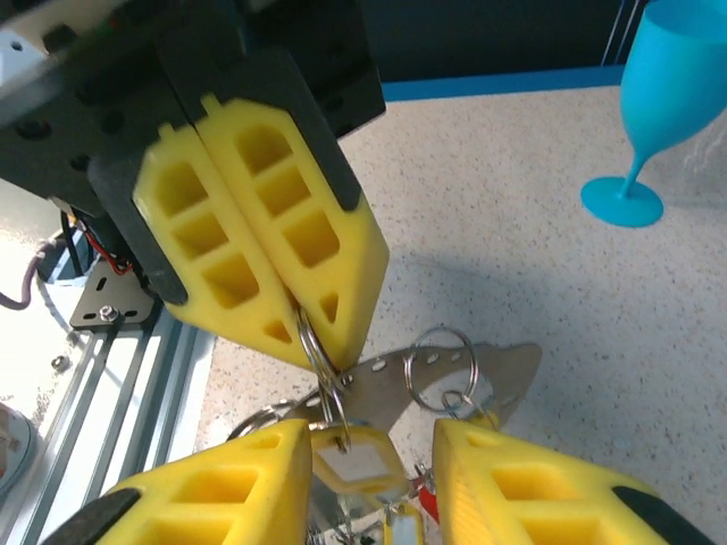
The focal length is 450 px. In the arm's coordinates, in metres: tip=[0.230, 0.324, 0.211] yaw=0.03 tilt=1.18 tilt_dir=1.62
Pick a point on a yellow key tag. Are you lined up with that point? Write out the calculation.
Yellow key tag: at (369, 468)
Going straight down, the gripper lands at: (375, 482)
Offset right in the image ≈ -0.001 m
Offset up in the image ≈ 0.003 m
Image right, in the arm's axes = (cos(yaw), sin(yaw)) = (cos(0.03), sin(0.03)) = (1.000, 0.030)
Image up, in the arm's axes = (-sin(yaw), cos(yaw)) = (-0.030, 1.000)
Move = offset right * image right + offset up * image up = -0.001 * (1.000, 0.030) + 0.003 * (-0.030, 1.000) = (-0.001, 0.003) m
Goal = tip + move = (0.230, 0.324) + (-0.001, 0.003) = (0.229, 0.327) m
Length of the move = sqrt((-0.001)^2 + 0.003^2) = 0.003 m
Lined up (within 0.02 m)? 0.003 < 0.02, so yes
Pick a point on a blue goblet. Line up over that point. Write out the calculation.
Blue goblet: at (675, 74)
Going straight down, the gripper lands at: (375, 482)
Offset right in the image ≈ 0.209 m
Offset up in the image ≈ 0.270 m
Image right, in the arm's axes = (cos(yaw), sin(yaw)) = (cos(0.03), sin(0.03)) = (1.000, 0.030)
Image up, in the arm's axes = (-sin(yaw), cos(yaw)) = (-0.030, 1.000)
Move = offset right * image right + offset up * image up = 0.209 * (1.000, 0.030) + 0.270 * (-0.030, 1.000) = (0.201, 0.276) m
Goal = tip + move = (0.230, 0.324) + (0.201, 0.276) = (0.431, 0.600) m
Length of the move = sqrt(0.201^2 + 0.276^2) = 0.341 m
Already lined up (within 0.02 m)? 0.341 >= 0.02, so no
